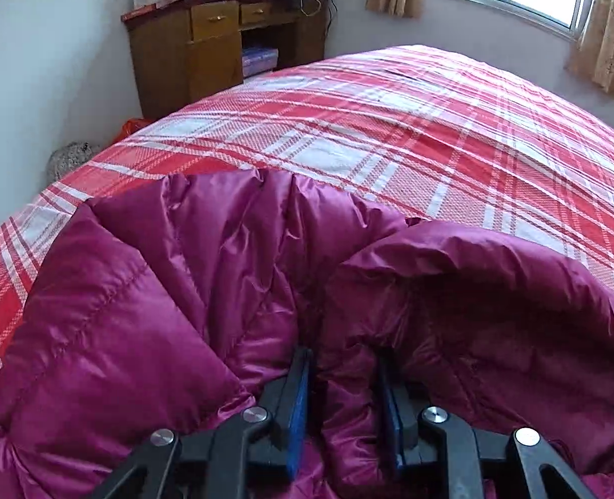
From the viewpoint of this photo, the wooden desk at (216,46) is 49 in away.
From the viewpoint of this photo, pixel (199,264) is 5 in away.
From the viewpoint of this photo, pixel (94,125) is 55 in away.
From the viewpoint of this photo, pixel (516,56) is 52 in away.
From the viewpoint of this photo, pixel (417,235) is 4 in away.
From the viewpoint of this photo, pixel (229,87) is 57 in away.
